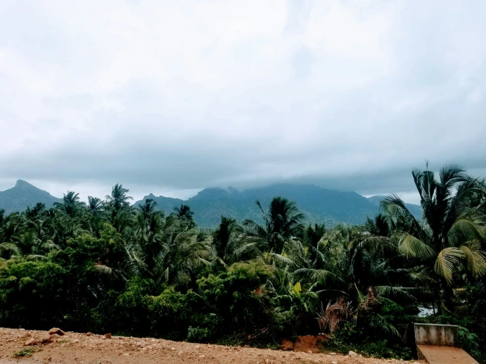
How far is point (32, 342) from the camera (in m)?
6.604
